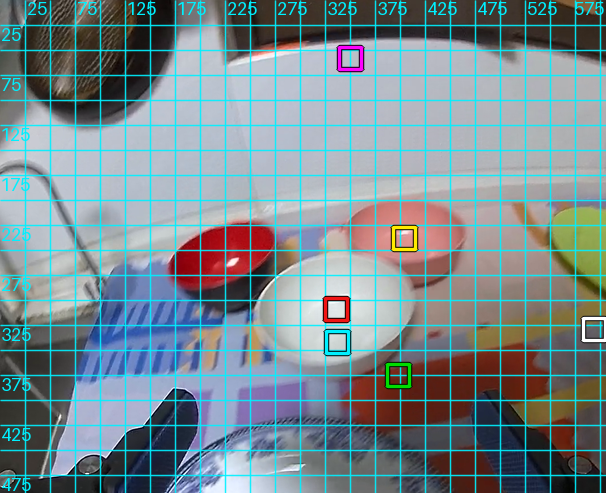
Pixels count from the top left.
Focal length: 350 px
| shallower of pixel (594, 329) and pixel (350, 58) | pixel (594, 329) |
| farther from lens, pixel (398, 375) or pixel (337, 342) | pixel (337, 342) |
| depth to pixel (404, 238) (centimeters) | 39.5 |
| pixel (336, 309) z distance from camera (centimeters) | 32.3 |
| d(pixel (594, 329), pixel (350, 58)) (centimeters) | 39.8 |
